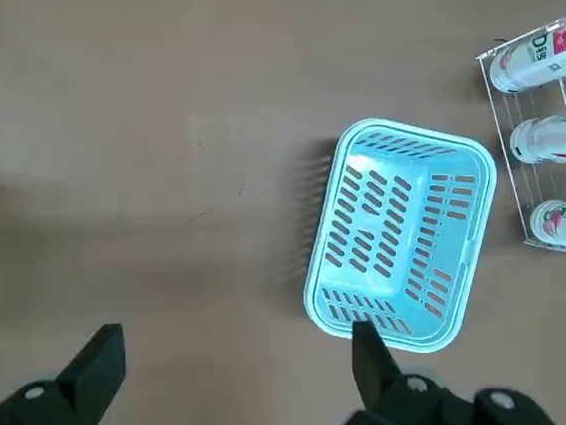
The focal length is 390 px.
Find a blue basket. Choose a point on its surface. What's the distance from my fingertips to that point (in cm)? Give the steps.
Where the fingertips would meet: at (241, 325), depth ≈ 15.6 cm
Blue basket: at (409, 192), depth ≈ 62.0 cm
Forward = object depth − fingertip depth = 62.0 − 15.6 = 46.4 cm
Right of the fingertips ≈ 24.3 cm
Down from the fingertips ≈ -4.9 cm
Straight-line distance = √(forward² + right² + down²) = √(46.4² + 24.3² + (-4.9)²) = 52.6 cm
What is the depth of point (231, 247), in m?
0.621
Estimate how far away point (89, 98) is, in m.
0.606
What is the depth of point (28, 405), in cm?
9.3
